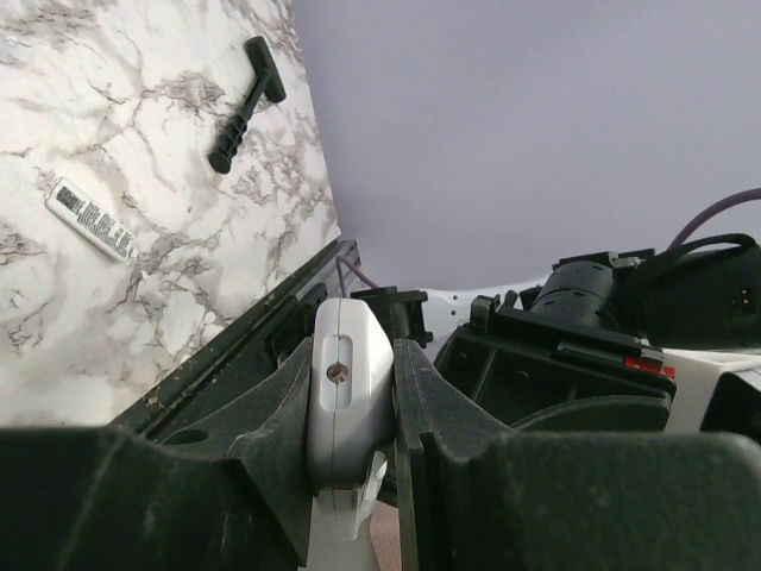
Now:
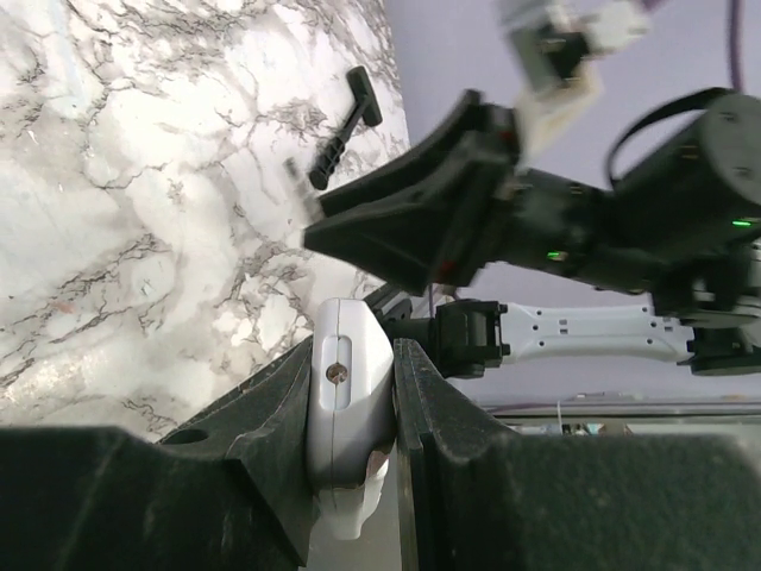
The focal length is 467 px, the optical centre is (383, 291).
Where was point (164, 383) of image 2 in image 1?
[50, 406]
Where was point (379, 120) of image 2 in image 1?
[283, 96]
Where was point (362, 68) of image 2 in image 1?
[261, 38]
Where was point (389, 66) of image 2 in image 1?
[290, 36]
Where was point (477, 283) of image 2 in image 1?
[390, 262]
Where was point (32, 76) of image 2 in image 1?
out of view
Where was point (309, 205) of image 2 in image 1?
[211, 190]
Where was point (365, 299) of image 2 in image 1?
[279, 287]
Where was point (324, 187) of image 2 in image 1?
[226, 170]
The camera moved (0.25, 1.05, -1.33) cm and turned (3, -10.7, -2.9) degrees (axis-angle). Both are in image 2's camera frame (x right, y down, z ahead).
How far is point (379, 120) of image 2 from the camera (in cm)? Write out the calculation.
Match in image 1: (283, 96)
Lens distortion: small
With the camera's turn undone = (283, 96) rotated by (-3, 10.7, 2.9) degrees = (382, 125)
Disparity in y = 125 - 120 = 5 px, too small to triangulate
Depth by eye ≈ 60.7 cm
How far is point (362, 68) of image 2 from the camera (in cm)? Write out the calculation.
Match in image 1: (261, 38)
Lens distortion: small
With the camera's turn undone = (261, 38) rotated by (-3, 10.7, 2.9) degrees = (364, 72)
Disparity in y = 72 - 68 = 4 px, too small to triangulate
Depth by eye ≈ 57.0 cm
